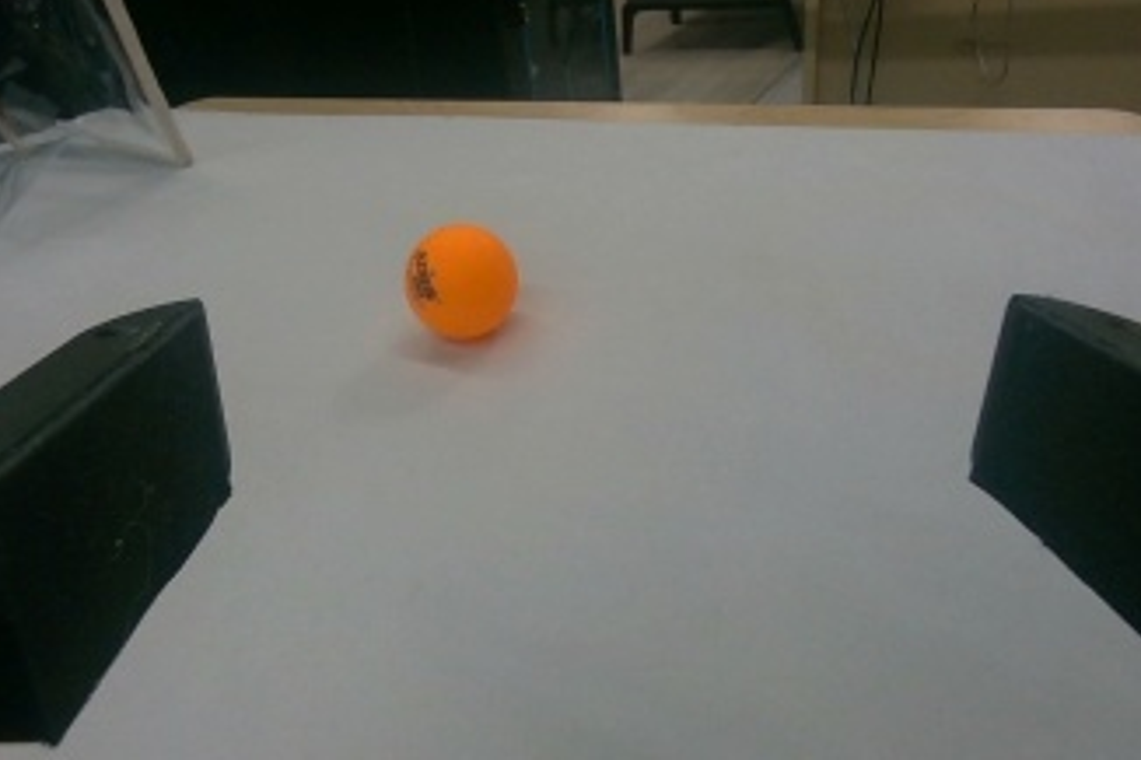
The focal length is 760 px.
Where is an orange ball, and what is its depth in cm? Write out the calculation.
Location: (463, 281)
Edge pixels: (460, 225), (460, 341)
Span in the image = 341 - 225 = 116 px
Actual span ~ 4.0 cm
Distance = focal length * actual span / span in the image = 760 * 4.0 / 116 = 26.2 cm
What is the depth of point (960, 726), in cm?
13.8
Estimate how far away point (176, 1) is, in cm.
121.9
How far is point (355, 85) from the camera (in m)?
1.501
